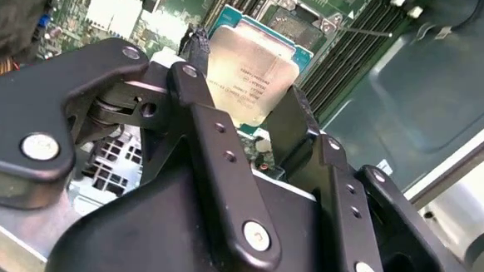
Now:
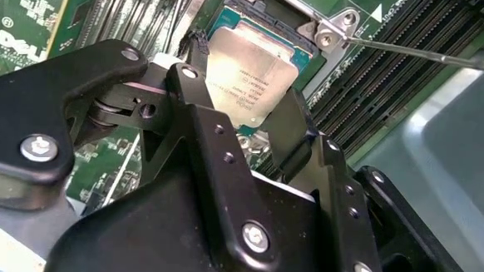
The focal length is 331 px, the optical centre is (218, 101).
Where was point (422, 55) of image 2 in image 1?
[365, 32]
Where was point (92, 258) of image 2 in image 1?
on the gripper
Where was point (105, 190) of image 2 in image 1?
hidden
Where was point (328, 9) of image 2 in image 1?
[327, 13]
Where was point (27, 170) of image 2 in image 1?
on the gripper
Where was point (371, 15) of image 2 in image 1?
[348, 15]
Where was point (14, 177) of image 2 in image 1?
on the gripper
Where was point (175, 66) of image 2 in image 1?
on the gripper
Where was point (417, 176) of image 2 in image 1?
[374, 96]
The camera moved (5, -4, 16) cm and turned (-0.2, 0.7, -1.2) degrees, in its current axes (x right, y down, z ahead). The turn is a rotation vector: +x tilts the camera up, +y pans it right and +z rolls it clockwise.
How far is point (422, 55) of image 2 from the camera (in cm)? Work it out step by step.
In image 1: (365, 32)
Lens distortion: small
With the camera's turn undone = (365, 32) rotated by (0.2, -0.7, 1.2) degrees = (362, 34)
Shift in x = 362 - 422 = -60 px
Pixels from centre = 362 - 218 = 144 px
Depth = (focal length * move right - pixels from centre * move ahead) / shift = (331 * 5 - 144 * 16) / (-60) = (1655 - 2304) / (-60) = -649 / (-60) = 10.8 cm
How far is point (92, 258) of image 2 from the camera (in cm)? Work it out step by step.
In image 1: it moves with the camera, so can't triangulate
Depth ~ 5.3 cm
